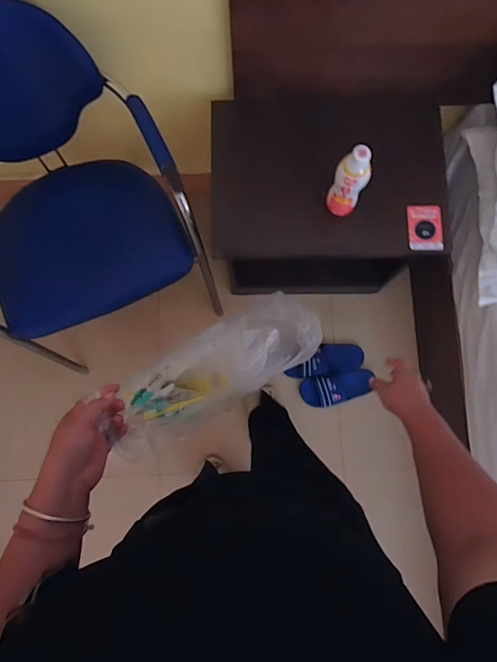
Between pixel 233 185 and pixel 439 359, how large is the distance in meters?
0.81

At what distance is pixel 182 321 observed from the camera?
138.7 centimetres

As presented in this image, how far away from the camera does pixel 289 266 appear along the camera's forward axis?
120.6cm

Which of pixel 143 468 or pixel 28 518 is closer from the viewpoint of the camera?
pixel 28 518

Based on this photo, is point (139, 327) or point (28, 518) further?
point (139, 327)

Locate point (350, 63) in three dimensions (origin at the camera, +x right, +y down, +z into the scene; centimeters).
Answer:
(20.4, -53.3, 80.8)

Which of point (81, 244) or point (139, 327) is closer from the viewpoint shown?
point (81, 244)

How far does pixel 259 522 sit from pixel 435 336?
2.489 ft

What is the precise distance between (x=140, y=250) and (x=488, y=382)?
91.2cm

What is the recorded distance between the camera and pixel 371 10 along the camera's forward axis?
0.75 metres

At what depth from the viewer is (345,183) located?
2.598ft

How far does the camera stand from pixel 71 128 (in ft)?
3.18

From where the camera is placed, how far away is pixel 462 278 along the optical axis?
3.551ft

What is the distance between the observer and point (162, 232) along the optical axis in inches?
39.45

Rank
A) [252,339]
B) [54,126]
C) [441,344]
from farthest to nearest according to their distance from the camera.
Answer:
[441,344], [54,126], [252,339]

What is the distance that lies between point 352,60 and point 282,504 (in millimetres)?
969

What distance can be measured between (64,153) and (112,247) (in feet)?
0.88

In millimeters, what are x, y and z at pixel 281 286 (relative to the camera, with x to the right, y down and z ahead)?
(100, -134, 1229)

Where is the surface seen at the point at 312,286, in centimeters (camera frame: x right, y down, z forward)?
(20.1, -13.8, 127.3)

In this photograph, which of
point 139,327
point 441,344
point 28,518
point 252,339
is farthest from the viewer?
point 139,327

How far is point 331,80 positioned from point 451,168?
490mm

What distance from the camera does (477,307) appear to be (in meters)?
1.00

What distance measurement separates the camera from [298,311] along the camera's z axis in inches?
28.79
